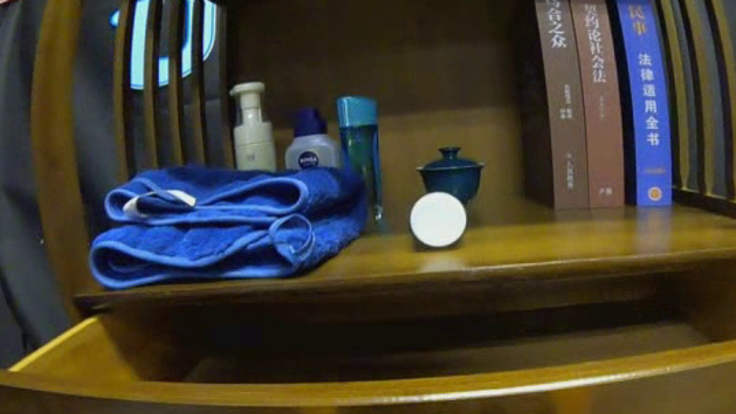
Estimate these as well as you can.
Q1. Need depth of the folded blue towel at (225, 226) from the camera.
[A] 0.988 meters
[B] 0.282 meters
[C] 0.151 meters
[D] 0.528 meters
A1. B

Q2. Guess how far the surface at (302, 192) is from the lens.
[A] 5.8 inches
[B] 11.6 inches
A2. B

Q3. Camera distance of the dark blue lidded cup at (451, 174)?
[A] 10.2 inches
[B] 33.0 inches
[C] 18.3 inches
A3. C

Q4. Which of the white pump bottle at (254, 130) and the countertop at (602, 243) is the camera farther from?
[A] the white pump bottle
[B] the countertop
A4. A

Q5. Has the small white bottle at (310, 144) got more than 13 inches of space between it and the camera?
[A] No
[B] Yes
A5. B

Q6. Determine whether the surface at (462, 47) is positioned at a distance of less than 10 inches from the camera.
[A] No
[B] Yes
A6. A

